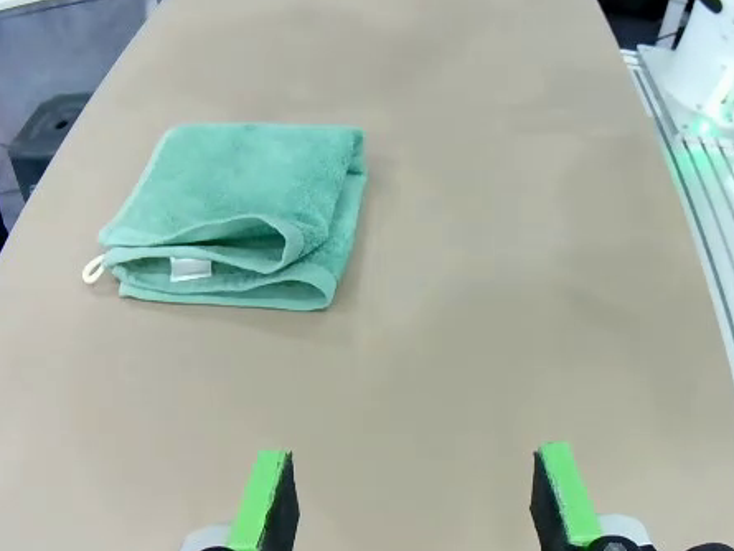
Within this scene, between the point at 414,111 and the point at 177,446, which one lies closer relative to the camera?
the point at 177,446

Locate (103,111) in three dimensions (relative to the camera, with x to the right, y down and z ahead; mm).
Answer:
(-285, -178, 590)

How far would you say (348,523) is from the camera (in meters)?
0.324

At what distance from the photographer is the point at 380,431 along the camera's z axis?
36.0 centimetres

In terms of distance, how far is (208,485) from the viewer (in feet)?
1.119

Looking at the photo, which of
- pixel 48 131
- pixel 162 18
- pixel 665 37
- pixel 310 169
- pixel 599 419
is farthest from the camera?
pixel 665 37

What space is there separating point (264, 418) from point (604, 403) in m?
0.220

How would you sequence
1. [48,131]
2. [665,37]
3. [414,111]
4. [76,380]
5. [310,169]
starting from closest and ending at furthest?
1. [76,380]
2. [310,169]
3. [414,111]
4. [48,131]
5. [665,37]

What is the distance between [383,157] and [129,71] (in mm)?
344

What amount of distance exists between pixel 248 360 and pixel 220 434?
0.182ft

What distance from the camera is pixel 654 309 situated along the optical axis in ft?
1.335

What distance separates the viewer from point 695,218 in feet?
2.147

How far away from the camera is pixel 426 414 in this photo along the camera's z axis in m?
0.365

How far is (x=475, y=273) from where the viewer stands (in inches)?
17.06

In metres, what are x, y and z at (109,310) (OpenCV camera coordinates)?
(-0.195, 0.025, 0.425)

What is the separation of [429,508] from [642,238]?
0.915 ft

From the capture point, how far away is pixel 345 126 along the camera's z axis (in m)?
0.544

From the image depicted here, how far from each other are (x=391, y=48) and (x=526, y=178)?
24.3 cm

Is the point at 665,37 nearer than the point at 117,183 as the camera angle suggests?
No

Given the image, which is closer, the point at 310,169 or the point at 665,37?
the point at 310,169

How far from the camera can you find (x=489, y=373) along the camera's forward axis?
1.250 ft

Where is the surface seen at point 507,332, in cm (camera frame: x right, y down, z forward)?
(9.5, 3.8, 40.0)

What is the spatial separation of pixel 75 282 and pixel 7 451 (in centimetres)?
14.6
